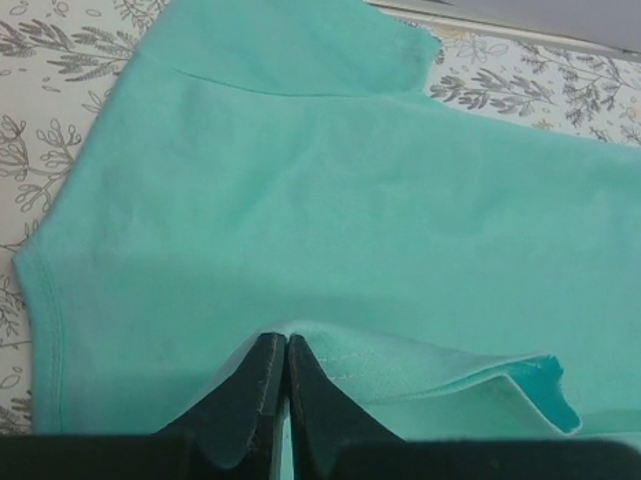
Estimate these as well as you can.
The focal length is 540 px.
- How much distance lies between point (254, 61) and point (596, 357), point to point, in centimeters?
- 29 centimeters
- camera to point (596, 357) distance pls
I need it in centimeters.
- 36 centimeters
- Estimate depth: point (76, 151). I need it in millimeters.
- 281 millimeters
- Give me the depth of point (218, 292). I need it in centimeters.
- 28 centimeters
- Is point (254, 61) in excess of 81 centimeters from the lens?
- no
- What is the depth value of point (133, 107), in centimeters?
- 30 centimeters
